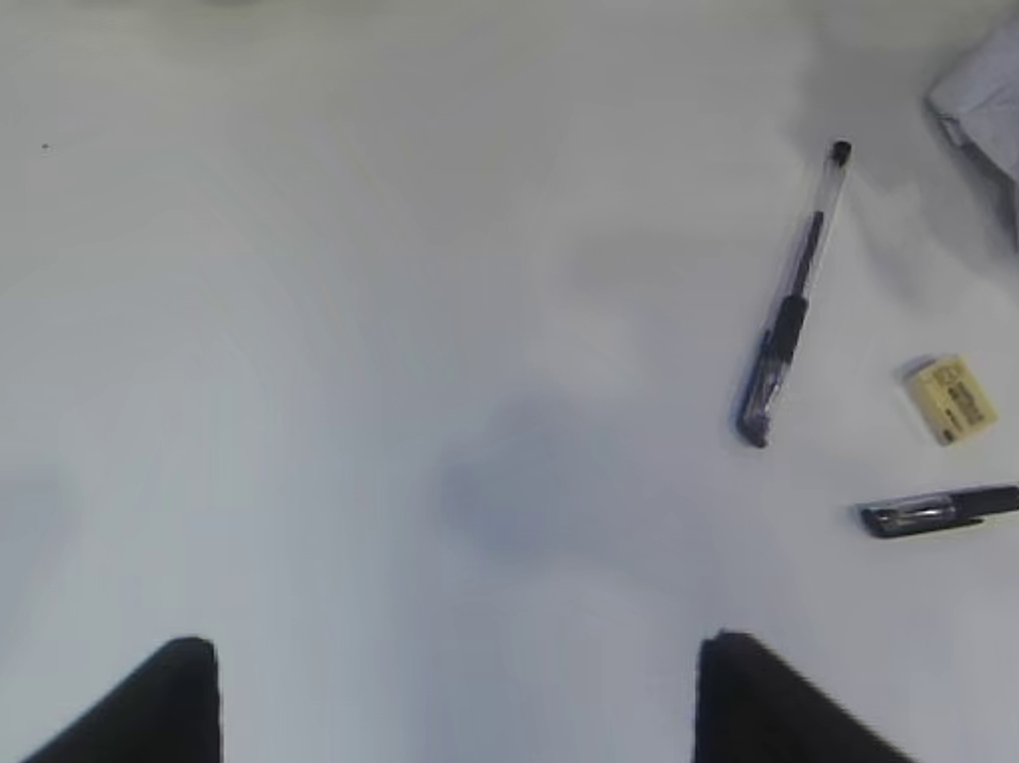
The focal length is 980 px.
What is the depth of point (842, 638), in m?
0.38
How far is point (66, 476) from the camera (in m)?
0.35
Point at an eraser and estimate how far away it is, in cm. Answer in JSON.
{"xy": [952, 396], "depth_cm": 40.2}
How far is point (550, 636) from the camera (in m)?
0.36
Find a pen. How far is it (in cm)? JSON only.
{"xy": [792, 322], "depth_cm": 40.4}
